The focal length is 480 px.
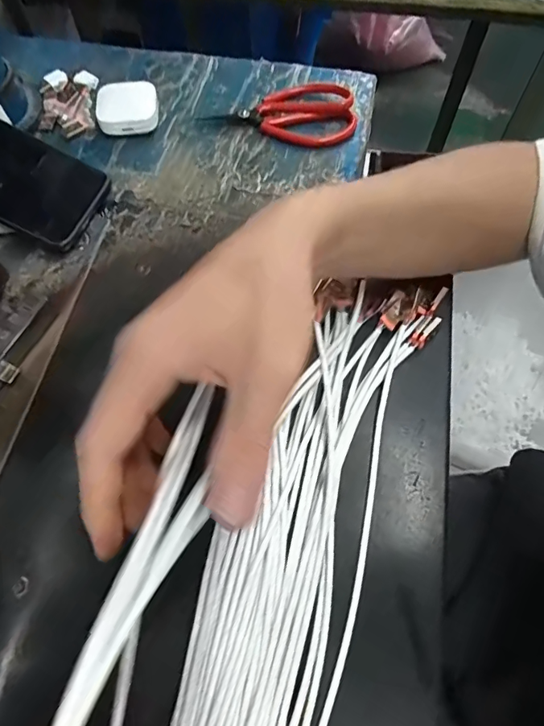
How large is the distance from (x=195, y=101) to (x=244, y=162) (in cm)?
9.0

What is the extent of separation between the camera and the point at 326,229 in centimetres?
21.5

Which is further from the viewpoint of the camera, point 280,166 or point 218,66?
point 218,66

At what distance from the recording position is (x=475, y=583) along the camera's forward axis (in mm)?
451

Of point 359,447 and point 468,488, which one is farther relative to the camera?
point 468,488

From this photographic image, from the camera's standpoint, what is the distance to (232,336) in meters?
0.18

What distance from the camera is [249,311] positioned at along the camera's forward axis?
0.19 metres

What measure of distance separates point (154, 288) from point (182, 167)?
117 mm

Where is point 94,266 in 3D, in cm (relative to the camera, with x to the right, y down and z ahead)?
(-12.9, -7.0, 34.6)

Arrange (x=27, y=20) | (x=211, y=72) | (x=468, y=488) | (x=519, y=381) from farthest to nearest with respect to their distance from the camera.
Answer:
1. (x=27, y=20)
2. (x=519, y=381)
3. (x=468, y=488)
4. (x=211, y=72)

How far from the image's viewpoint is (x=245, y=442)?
0.589 feet

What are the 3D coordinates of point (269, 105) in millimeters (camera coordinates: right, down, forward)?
(-2, -219, 406)

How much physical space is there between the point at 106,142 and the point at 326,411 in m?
0.30

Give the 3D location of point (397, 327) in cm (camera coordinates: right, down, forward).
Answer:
(8.2, -2.3, 31.0)

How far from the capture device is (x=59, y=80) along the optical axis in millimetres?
427

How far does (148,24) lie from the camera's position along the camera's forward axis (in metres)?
1.27

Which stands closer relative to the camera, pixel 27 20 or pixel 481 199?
pixel 481 199

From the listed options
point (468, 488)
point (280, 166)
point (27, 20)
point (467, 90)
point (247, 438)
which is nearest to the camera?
point (247, 438)

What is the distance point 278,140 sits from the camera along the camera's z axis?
0.40 m

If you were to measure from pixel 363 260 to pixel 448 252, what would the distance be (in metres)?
0.07

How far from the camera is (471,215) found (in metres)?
0.29

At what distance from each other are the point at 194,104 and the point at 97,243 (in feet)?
0.56

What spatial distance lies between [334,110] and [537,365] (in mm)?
782
